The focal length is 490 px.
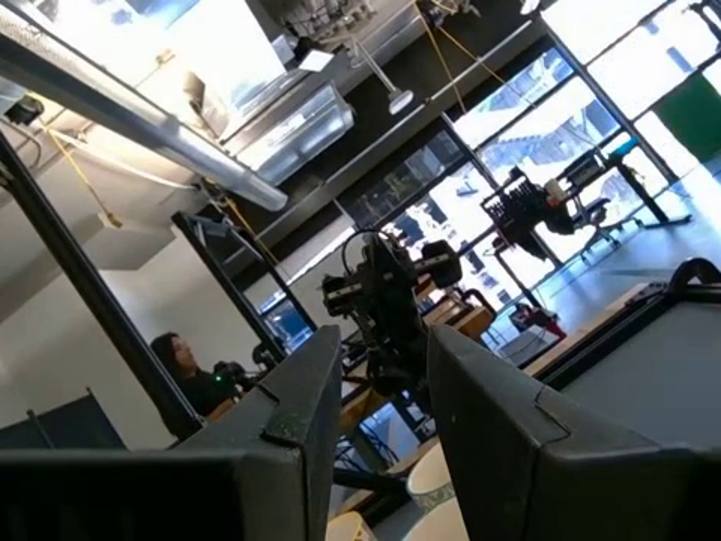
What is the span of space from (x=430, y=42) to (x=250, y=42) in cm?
224.4

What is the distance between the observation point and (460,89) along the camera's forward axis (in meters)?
4.469

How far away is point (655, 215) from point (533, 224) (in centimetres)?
92.1

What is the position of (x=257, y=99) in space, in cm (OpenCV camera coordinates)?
(-74.3, -123.0, 351.0)

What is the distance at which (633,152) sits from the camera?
3.793 metres

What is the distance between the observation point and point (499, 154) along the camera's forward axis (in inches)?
173.99

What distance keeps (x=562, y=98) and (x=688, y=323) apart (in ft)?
13.831

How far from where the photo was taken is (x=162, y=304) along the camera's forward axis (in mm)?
3950

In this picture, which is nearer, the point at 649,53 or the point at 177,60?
the point at 177,60

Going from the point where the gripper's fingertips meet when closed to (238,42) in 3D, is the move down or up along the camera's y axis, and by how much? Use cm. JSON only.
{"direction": "up", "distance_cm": 134.5}

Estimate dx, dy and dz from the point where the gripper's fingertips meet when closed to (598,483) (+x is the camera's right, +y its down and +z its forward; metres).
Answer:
(0.016, 0.003, -0.058)

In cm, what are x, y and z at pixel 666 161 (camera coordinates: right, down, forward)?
(239.3, -85.4, 384.9)

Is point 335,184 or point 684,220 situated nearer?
point 684,220

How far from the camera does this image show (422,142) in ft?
14.980

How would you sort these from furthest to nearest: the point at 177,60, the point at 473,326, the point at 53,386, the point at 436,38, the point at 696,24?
the point at 436,38 > the point at 696,24 > the point at 53,386 > the point at 177,60 > the point at 473,326

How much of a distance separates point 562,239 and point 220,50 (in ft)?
8.775

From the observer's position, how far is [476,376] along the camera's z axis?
0.265 feet

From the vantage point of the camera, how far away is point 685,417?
0.480m

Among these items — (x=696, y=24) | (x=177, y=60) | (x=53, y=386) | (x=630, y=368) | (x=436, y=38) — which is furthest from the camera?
(x=436, y=38)

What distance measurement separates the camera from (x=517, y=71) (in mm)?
4412

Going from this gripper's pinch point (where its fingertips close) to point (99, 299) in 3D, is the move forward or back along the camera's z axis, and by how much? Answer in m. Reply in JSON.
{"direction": "forward", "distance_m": 0.556}

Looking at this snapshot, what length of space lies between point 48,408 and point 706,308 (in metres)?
3.992

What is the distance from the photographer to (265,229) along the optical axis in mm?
4626

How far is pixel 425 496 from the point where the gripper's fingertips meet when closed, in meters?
0.276

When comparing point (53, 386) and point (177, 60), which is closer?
point (177, 60)

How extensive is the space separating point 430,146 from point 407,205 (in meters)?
0.584

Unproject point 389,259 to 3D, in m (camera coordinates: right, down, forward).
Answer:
(0.036, -0.014, 0.616)
